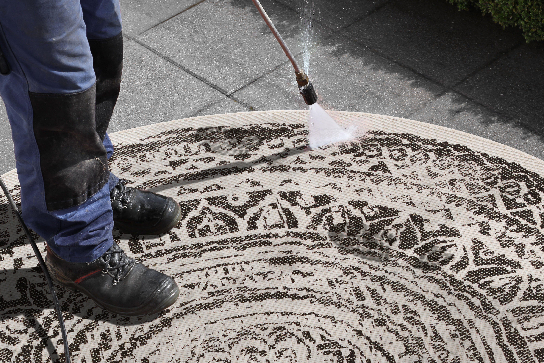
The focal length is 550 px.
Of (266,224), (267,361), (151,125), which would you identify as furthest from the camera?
(151,125)

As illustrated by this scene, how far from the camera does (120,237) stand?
2.23 m

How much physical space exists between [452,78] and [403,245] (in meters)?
1.38

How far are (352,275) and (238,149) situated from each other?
85 centimetres

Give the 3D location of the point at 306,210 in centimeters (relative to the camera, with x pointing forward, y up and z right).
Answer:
(231, -12, 14)

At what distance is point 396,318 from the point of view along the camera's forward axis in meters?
1.94

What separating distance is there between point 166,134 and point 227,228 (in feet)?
2.19

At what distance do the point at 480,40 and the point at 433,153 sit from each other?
48.1 inches

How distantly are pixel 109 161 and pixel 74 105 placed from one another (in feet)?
2.91

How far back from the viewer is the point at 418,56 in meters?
3.27

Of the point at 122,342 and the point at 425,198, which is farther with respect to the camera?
the point at 425,198

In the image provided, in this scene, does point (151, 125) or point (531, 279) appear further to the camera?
point (151, 125)

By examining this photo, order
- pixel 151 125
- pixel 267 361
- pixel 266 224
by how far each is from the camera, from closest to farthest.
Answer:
pixel 267 361 < pixel 266 224 < pixel 151 125

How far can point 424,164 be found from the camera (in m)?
2.47

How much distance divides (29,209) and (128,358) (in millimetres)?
597

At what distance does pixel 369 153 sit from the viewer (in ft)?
8.31

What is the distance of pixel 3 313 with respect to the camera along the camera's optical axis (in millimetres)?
1979

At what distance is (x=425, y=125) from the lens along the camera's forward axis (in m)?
2.65

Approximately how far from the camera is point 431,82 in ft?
10.2

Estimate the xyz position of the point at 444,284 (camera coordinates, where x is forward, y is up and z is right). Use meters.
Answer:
(2.04, -0.38, 0.64)

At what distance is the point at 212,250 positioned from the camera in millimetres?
2180

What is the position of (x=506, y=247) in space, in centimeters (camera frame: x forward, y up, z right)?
(215, -26, 92)
